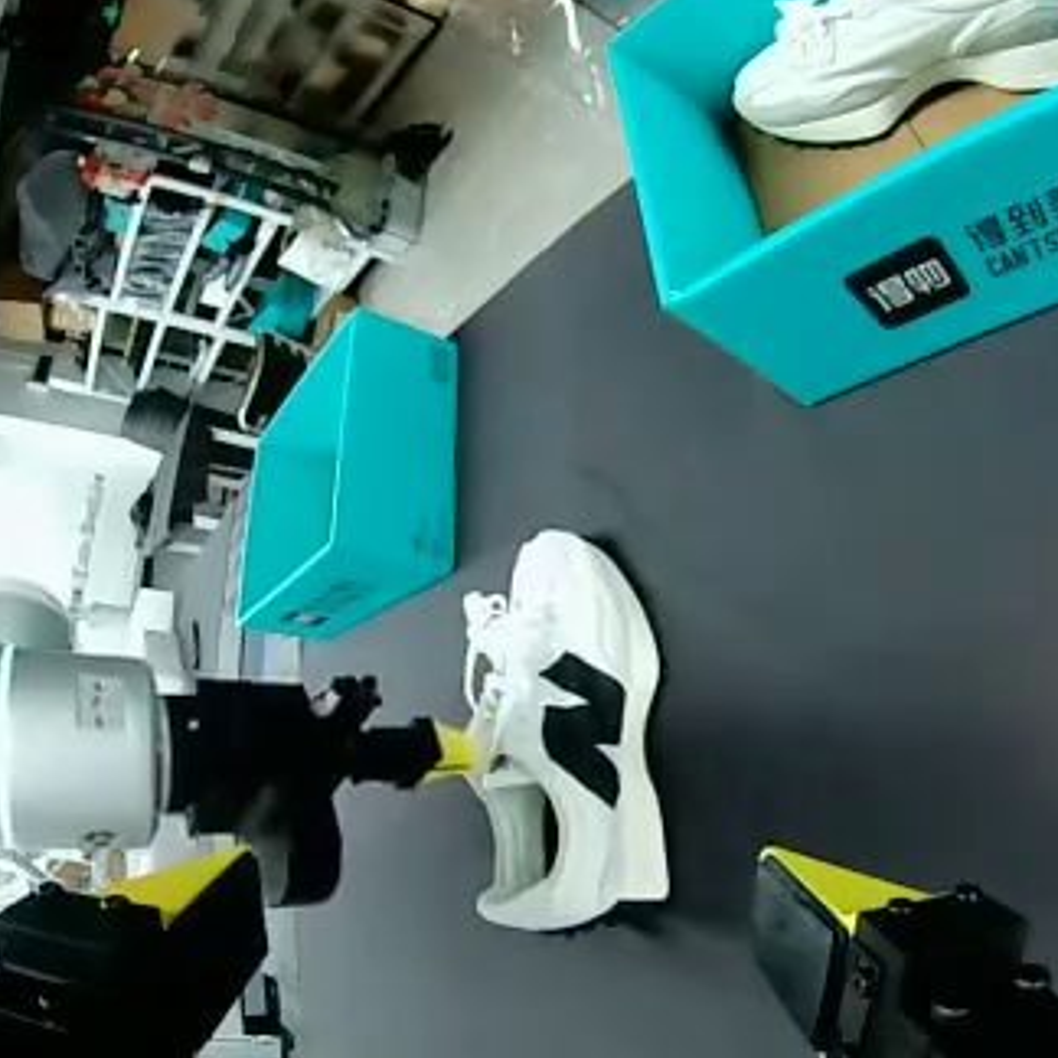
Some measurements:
**If a function returns true when its first argument is farther from the camera, does `check(the shoe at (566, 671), the teal shoebox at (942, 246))` return true? Return JSON.**
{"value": "yes"}

**Splitting the picture with one vertical line so the shoe and the teal shoebox land on different sides, which side gets the teal shoebox: right or left? Return JSON.**
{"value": "right"}

**Does the teal shoebox fail to be farther from the camera than the shoe? Return JSON.**
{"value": "yes"}

**Which of the teal shoebox or the shoe would a right-to-left scan of the image pass over second? Return JSON.**
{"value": "the shoe"}

